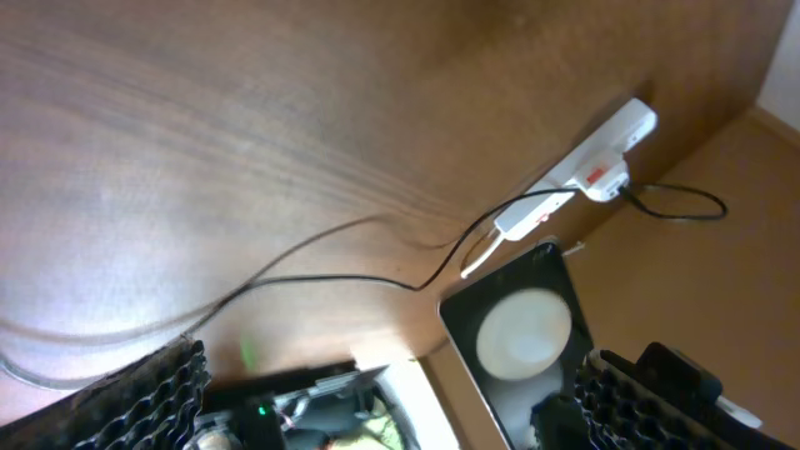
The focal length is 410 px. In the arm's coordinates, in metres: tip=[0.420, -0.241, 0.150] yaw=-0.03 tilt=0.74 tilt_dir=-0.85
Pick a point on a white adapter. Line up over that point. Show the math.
White adapter: at (590, 170)
Spot straight below the gripper: (201, 38)
Offset right in the picture ≈ 0.313 m
Offset up in the picture ≈ -0.222 m
Picture right, in the arm's axes = (cos(yaw), sin(yaw)) = (cos(-0.03), sin(-0.03)) = (1.000, -0.030)
Picture up, in the arm's axes = (-sin(yaw), cos(yaw)) = (0.030, 1.000)
Move = offset right · picture right + offset up · picture up = 0.313 · (1.000, -0.030) + (-0.222) · (0.030, 1.000) = (0.306, -0.231) m
Target = tip + move = (0.420, -0.241) + (0.306, -0.231) = (0.726, -0.472) m
Distance to move = √(0.306² + (-0.231)²) = 0.383 m
Lined up already (within 0.02 m)? 0.383 ≥ 0.02, so no
